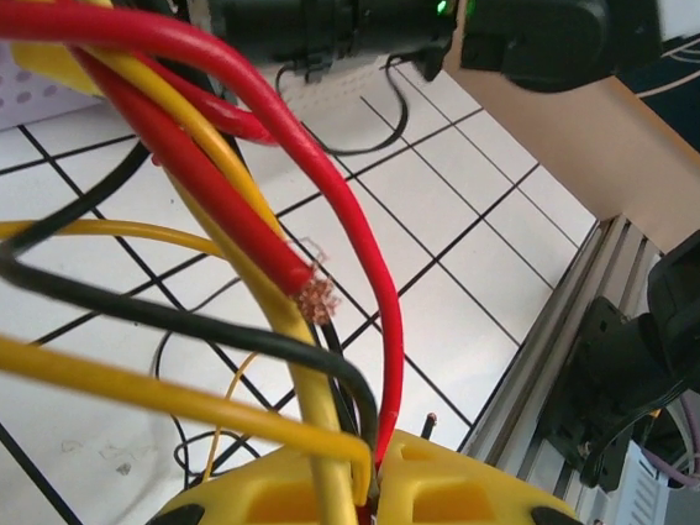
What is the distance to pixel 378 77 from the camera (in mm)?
537

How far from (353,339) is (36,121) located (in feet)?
0.779

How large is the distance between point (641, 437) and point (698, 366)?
120mm

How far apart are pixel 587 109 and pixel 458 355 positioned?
431 millimetres

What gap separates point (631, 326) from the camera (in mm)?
375

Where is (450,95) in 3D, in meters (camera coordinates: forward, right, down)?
(0.600, 0.122, -0.204)

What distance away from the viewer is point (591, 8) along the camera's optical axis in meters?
0.186

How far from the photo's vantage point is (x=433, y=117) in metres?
0.546

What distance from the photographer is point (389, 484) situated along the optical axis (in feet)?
0.225

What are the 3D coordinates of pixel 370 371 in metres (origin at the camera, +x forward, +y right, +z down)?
(0.311, 0.013, 0.070)

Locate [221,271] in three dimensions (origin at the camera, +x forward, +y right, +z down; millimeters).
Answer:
(303, -79, 5)

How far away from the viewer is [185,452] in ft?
0.768

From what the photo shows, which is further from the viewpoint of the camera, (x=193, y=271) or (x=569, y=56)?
(x=193, y=271)

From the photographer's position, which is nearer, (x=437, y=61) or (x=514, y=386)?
(x=437, y=61)

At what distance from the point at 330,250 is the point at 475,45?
0.185 metres

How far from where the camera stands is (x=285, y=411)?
0.884 ft

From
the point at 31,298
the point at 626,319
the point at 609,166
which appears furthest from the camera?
the point at 609,166

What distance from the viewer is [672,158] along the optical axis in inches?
23.11

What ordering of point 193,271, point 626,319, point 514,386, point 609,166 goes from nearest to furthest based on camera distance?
1. point 193,271
2. point 514,386
3. point 626,319
4. point 609,166

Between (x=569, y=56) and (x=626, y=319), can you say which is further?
(x=626, y=319)

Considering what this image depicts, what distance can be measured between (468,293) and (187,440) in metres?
0.251

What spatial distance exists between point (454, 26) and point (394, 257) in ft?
0.627

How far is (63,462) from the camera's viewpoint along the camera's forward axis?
209mm
